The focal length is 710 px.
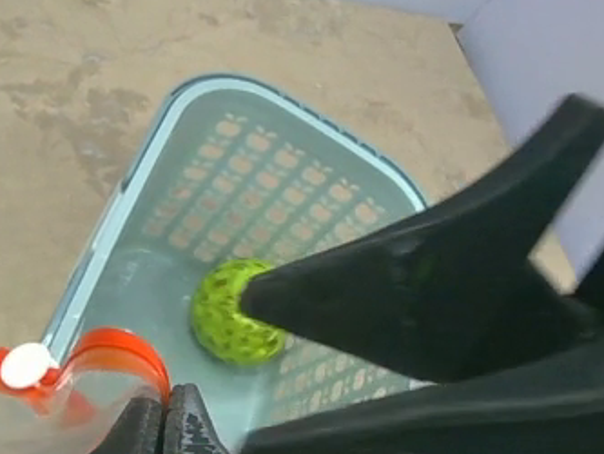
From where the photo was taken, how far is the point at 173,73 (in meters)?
0.67

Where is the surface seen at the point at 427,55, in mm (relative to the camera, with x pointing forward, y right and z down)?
(935, 154, -214)

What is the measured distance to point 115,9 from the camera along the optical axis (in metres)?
0.66

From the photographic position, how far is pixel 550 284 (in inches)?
8.63

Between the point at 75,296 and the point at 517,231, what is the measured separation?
189 mm

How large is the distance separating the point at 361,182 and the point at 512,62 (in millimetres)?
614

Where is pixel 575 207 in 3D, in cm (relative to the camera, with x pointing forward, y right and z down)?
(91.0, 32.9, -2.1)

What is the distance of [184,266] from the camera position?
53.9cm

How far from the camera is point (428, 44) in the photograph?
95.1 centimetres

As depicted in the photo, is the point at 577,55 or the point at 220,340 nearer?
the point at 220,340

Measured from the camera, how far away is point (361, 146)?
0.45m

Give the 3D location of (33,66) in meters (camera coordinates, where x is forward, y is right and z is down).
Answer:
(0.576, -0.225, -0.135)

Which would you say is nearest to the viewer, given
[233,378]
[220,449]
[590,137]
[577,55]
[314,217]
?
[220,449]

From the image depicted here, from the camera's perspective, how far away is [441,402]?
0.458ft

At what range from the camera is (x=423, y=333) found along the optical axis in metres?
0.23

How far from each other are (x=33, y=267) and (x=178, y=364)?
4.94 inches

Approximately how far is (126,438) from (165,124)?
30.3cm

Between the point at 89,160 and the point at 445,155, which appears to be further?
the point at 445,155

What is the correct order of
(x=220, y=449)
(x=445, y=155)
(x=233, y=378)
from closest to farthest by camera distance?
(x=220, y=449) < (x=233, y=378) < (x=445, y=155)

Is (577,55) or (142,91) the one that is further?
(577,55)

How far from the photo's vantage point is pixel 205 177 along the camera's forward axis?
1.561 ft

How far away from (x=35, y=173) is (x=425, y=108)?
499mm

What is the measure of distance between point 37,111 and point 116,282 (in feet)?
0.53
